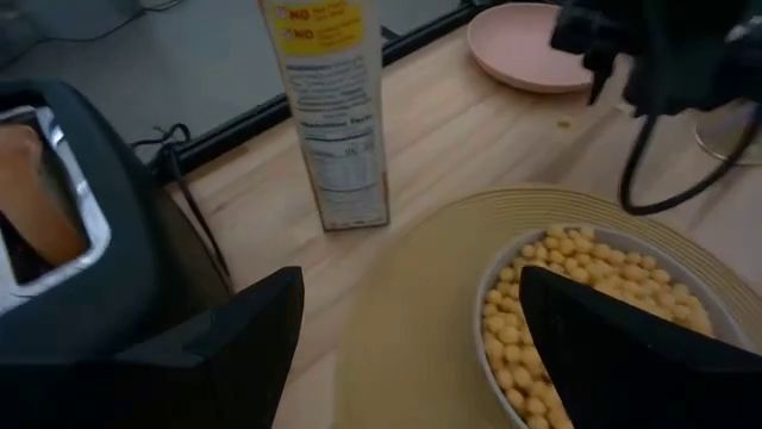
- Is the cereal ball at pixel (x=504, y=377) farther from the right or left edge of the photo?
- left
- With col = int(2 * x / width), which index would the cereal ball at pixel (x=504, y=377) get, column 0 or column 1?
- column 1
